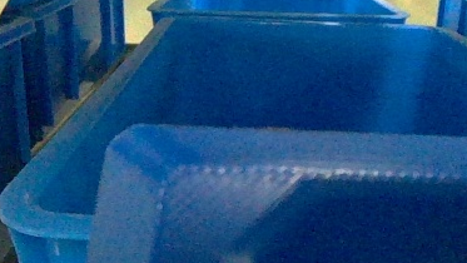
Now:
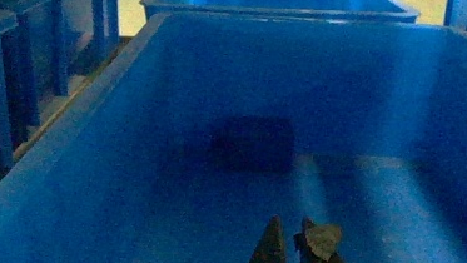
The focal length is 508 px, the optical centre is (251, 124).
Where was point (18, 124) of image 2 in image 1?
[34, 124]
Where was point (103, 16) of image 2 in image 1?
[110, 25]
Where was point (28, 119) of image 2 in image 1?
[43, 119]
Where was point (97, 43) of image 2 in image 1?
[104, 50]
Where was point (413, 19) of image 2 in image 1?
[403, 20]
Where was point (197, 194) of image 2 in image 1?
hidden
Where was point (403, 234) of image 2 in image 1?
hidden
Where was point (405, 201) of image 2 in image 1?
hidden
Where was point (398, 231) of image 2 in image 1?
hidden
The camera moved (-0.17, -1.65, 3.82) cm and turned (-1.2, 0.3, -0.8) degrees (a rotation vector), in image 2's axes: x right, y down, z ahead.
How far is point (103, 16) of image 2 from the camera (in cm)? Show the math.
Match in image 1: (110, 25)
Lens distortion: small
Without the rotation = (110, 25) rotated by (1.2, -0.3, 0.8) degrees = (108, 12)
Shift in x = 108 − 103 = 5 px, too small to triangulate
Depth by eye ≈ 85.0 cm
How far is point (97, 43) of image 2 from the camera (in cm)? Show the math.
Match in image 1: (104, 50)
Lens distortion: small
Without the rotation = (104, 50) rotated by (1.2, -0.3, 0.8) degrees = (102, 37)
Shift in y = 37 − 43 = -6 px, too small to triangulate
Depth by eye ≈ 84.9 cm
